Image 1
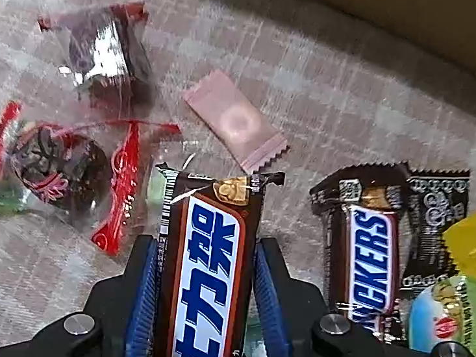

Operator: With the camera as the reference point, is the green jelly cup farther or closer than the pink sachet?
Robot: Closer
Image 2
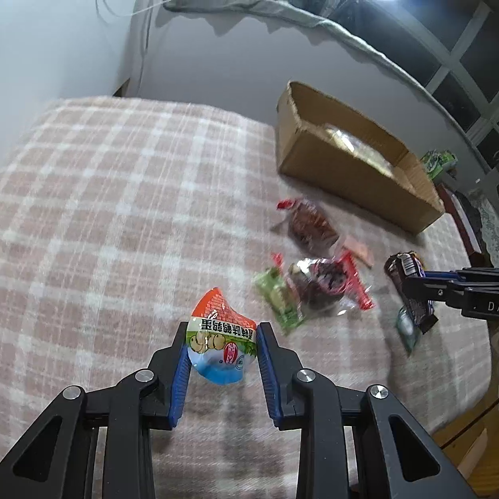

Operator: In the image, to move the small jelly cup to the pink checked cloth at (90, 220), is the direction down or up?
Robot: Up
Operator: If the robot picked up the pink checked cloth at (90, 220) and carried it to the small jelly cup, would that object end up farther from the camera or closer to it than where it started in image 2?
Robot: Closer
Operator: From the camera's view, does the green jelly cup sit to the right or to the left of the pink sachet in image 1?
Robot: Right
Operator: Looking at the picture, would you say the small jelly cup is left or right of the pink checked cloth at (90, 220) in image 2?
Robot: Right
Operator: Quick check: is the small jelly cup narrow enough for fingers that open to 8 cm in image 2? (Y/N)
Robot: Y
